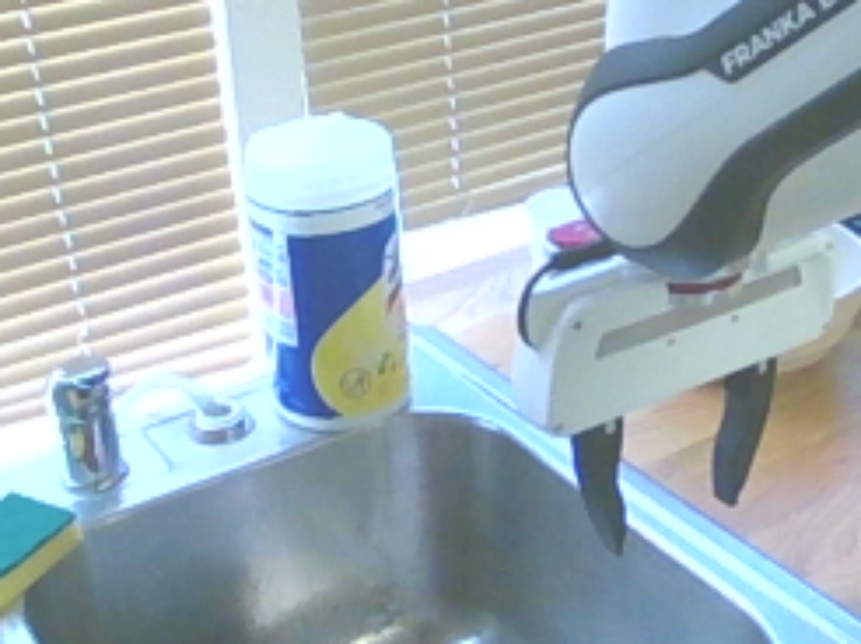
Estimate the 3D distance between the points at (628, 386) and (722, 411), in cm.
10.6
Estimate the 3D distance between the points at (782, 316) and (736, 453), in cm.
8.9
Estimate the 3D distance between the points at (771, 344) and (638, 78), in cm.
27.5
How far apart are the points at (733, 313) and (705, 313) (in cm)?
1.8
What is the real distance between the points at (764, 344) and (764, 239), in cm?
21.6
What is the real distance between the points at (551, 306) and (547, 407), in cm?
5.2
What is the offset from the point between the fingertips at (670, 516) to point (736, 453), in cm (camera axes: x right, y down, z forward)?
3.8, -3.7, -0.3
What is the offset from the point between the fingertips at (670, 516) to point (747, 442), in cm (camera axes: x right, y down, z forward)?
4.3, -4.3, -0.4
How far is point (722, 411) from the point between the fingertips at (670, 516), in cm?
6.7
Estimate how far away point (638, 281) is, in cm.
69.6
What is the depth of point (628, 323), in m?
0.702
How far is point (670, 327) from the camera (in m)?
0.718
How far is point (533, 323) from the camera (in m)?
0.686
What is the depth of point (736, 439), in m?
0.787
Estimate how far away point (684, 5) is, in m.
0.632
